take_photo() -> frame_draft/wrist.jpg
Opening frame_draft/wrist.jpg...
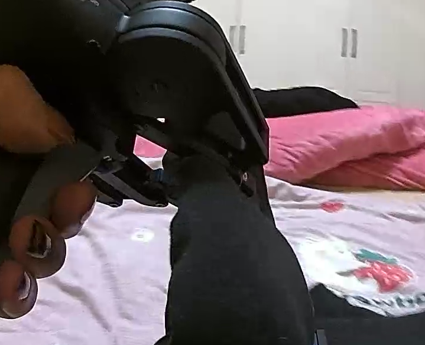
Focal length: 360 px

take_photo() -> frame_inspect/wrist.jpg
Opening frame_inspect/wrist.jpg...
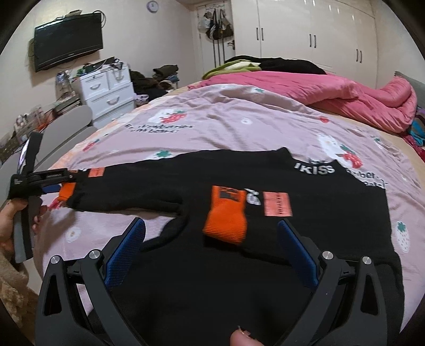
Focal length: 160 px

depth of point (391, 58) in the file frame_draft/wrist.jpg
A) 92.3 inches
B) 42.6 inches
A)
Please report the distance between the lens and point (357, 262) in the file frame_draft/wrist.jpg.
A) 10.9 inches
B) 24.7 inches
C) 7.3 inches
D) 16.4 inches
D)
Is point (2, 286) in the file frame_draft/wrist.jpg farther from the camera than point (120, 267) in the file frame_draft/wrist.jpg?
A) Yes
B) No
B)
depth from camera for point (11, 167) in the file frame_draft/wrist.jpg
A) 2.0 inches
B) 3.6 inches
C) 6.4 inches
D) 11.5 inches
B)
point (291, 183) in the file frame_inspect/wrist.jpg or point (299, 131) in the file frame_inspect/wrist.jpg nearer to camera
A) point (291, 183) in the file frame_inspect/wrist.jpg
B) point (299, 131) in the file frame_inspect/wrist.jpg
A)
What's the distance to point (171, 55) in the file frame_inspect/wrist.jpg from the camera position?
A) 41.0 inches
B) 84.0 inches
B)
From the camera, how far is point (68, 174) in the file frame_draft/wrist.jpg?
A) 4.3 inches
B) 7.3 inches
A)
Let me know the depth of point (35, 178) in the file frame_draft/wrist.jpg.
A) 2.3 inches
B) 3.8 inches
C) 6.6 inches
B)
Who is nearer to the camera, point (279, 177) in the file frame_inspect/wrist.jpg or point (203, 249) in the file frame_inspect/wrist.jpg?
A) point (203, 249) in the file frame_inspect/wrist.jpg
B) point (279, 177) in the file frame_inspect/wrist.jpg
A)
